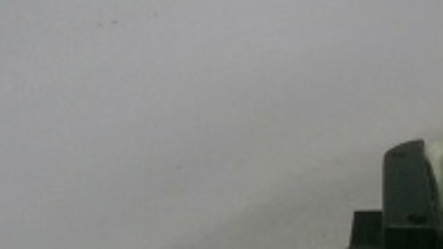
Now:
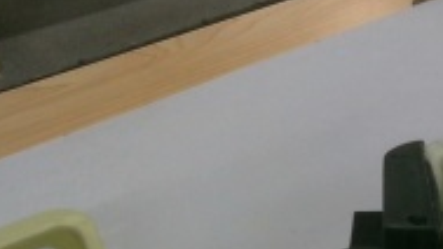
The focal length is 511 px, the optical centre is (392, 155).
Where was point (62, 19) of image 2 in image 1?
out of view
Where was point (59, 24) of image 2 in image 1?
out of view
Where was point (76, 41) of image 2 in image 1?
out of view
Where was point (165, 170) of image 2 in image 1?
out of view
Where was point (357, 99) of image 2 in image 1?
out of view
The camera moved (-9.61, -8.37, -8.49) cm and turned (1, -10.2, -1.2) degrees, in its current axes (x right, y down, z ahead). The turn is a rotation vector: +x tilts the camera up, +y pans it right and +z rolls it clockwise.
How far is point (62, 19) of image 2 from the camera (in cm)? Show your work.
In image 1: out of view, so can't triangulate
Depth ≈ 136.6 cm
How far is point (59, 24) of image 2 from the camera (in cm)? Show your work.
In image 1: out of view, so can't triangulate
Depth ≈ 135.2 cm
